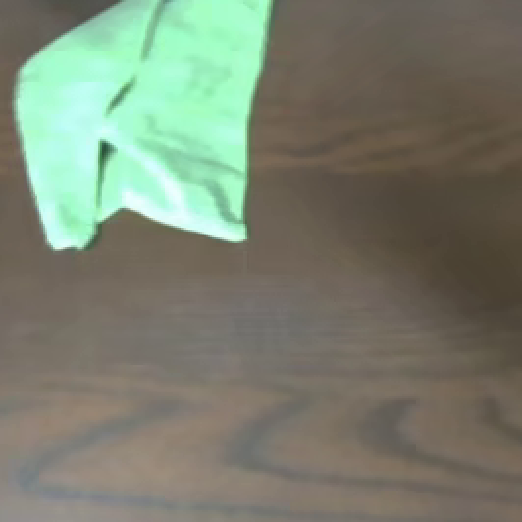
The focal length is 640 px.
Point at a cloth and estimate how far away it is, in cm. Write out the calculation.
Pixel: (136, 91)
Endpoints: (16, 103), (247, 113)
Size in the image = sqrt((247 - 16)^2 + (113 - 103)^2) = 231 px
Physical size ≈ 19.1 cm
Depth = focal length * physical size / size in the image = 640 * 19.1 / 231 = 52.9 cm
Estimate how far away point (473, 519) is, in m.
0.401
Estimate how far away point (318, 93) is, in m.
0.547
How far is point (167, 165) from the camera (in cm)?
49.1
